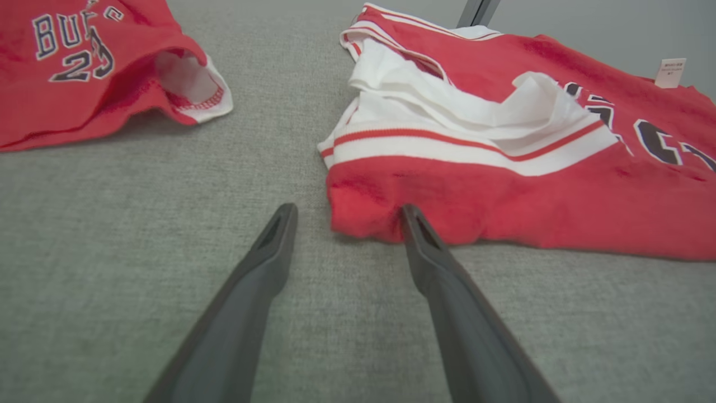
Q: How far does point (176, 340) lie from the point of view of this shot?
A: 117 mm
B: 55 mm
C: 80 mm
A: C
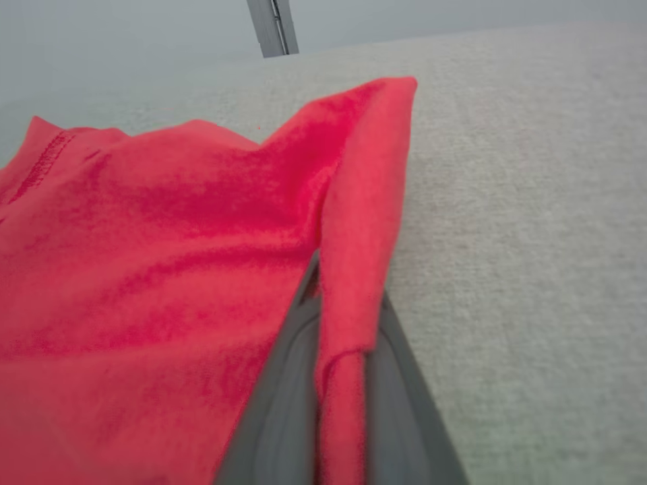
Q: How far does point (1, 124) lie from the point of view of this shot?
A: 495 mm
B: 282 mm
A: B
